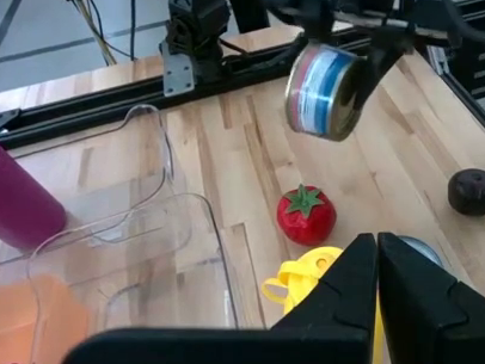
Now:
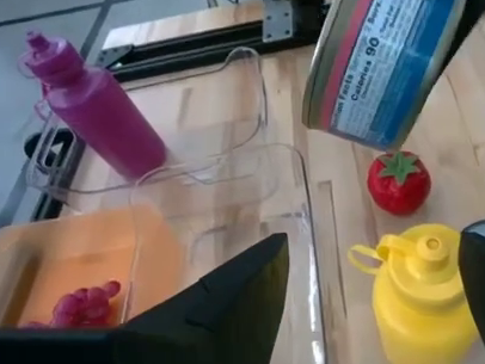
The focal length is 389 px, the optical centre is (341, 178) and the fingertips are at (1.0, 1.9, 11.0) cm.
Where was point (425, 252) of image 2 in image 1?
[316, 271]
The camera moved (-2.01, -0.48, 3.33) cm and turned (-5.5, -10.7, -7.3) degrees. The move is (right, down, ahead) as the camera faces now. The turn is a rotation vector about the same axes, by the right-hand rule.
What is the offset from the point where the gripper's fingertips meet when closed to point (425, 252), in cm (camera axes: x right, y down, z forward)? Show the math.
Same point in image 1: (316, 271)
Lens distortion: small
Without the rotation = (316, 271) rotated by (5.5, 10.7, 7.3) degrees = (379, 233)
Disparity in x = 379 − 425 = -46 px
Pixels from centre = 379 − 341 = 38 px
Depth = (focal length × move right − pixels from centre × move ahead) / disparity = (389 × (-2.01) − 38 × 3.33) / (-46) = (-781.89 − 126.54) / (-46) = -908.43 / (-46) = 19.7 cm
Right of the camera = (x − centre x) × depth / focal length = (425 − 341) × 19.7 / 389 = 4.3 cm
Down from the camera = (y − centre y) × depth / focal length = (252 − 178) × 19.7 / 389 = 3.7 cm
Offset = (right, down, depth) − fingertips = (4.3, 3.7, 19.7) − (1.0, 1.9, 11.0) = (3.3, 1.8, 8.7) cm
Between the fingers? no
